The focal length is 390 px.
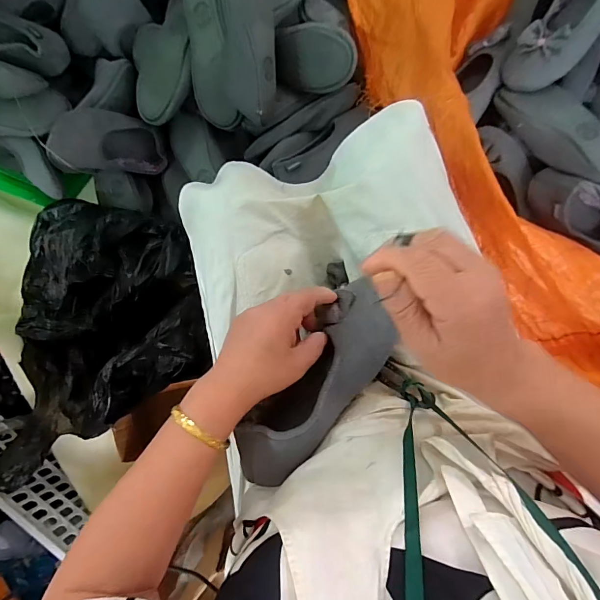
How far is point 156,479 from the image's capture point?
12.04 inches

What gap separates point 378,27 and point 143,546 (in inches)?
32.12

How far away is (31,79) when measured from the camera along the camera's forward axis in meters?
0.677

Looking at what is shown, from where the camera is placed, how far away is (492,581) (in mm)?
186

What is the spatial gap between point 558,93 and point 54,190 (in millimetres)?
921

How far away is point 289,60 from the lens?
0.713 metres

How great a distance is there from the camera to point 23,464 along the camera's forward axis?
68.1cm

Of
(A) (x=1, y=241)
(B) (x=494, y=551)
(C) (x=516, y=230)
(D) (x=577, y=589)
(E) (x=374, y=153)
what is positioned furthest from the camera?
(A) (x=1, y=241)

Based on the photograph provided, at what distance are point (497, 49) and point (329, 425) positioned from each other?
744 mm

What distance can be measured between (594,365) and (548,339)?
10.4 cm

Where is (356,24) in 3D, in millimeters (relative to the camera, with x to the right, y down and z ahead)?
(96, -478, 724)

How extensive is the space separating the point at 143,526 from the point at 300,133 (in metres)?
0.686

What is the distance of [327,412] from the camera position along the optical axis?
367 mm

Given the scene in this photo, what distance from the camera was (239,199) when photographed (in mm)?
454

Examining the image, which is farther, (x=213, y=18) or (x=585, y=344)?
(x=585, y=344)

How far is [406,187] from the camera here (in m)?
0.438

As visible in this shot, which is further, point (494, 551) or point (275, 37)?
point (275, 37)

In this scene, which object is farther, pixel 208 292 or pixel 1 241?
pixel 1 241

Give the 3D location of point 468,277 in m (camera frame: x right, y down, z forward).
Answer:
(0.100, -0.013, 0.241)

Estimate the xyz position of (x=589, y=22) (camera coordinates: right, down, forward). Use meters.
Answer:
(0.453, -0.433, 0.669)

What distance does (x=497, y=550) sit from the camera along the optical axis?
0.196 meters

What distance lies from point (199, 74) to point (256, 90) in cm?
11.5

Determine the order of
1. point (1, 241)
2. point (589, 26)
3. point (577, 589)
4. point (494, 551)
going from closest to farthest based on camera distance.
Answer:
point (577, 589) < point (494, 551) < point (589, 26) < point (1, 241)
